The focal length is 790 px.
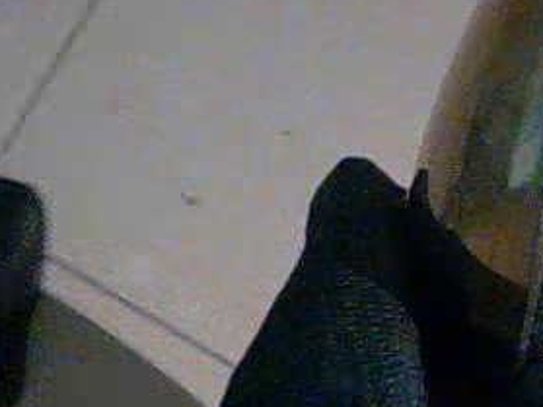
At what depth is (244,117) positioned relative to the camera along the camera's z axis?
2.126 ft

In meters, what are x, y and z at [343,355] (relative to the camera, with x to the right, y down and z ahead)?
(0.006, 0.012, 0.061)

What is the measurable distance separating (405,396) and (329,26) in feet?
2.007

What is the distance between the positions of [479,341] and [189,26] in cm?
62.2

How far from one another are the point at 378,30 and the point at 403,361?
0.607 meters

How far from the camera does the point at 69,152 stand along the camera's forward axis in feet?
2.234

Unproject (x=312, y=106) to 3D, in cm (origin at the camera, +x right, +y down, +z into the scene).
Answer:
(3.4, -8.1, 64.3)

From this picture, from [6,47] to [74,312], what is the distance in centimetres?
23.3

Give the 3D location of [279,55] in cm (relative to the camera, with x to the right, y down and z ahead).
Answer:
(0.6, -12.4, 65.1)

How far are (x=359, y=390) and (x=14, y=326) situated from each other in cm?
66.0

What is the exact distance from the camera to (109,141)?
67.2 cm

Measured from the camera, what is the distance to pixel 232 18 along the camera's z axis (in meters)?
0.658

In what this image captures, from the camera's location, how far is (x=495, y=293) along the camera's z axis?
0.064 m

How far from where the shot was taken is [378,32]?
0.642 metres

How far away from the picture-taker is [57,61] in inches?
26.86

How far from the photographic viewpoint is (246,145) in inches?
25.40

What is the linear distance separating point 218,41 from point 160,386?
0.949 ft

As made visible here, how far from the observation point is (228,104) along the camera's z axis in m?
0.650
